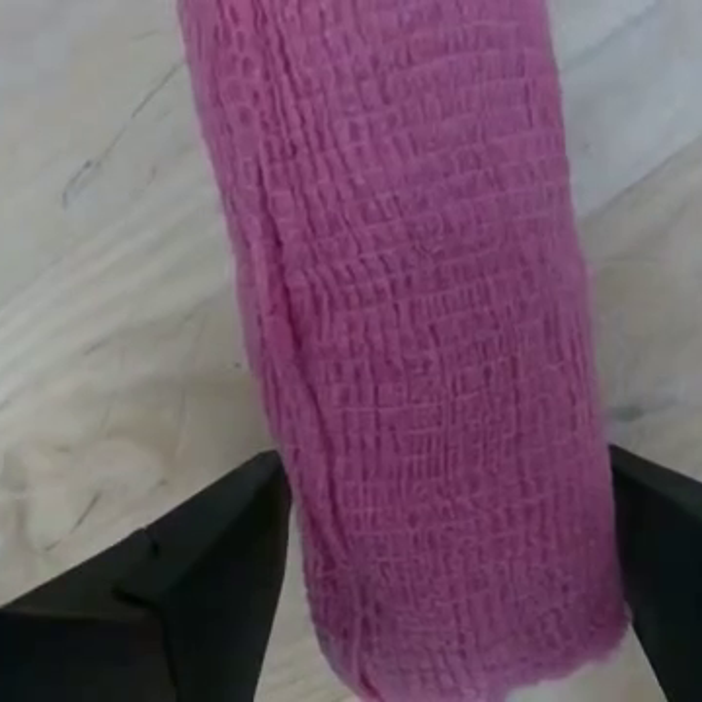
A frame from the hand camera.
If the end effector should aim straight at the pink gauze roll @ x=408, y=334, what in-plane move is needed?
Answer: For a straight-on approach to the pink gauze roll @ x=408, y=334, shift the end effector 0.3 inches to the left and 1.2 inches up.
how far away is the pink gauze roll @ x=408, y=334 from the camera in this shot
Answer: From where the picture was taken, the pink gauze roll @ x=408, y=334 is about 3.2 inches away.
